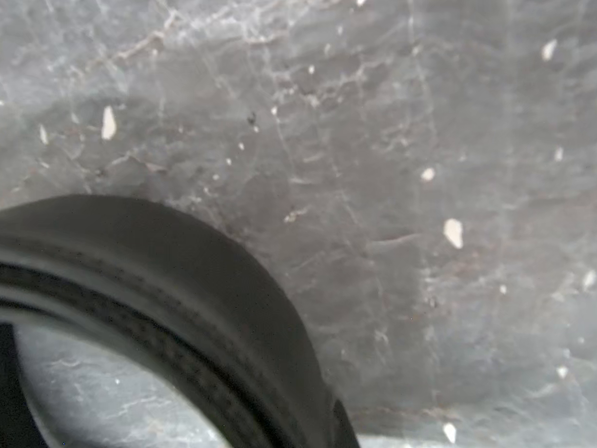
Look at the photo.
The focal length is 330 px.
depth at the spot at pixel x=136, y=65	7.4 cm
depth at the spot at pixel x=255, y=140	7.5 cm
depth at the spot at pixel x=96, y=115	7.8 cm
depth at the spot at pixel x=575, y=418	8.7 cm
depth at the spot at pixel x=513, y=423	8.9 cm
depth at the spot at pixel x=221, y=185	7.9 cm
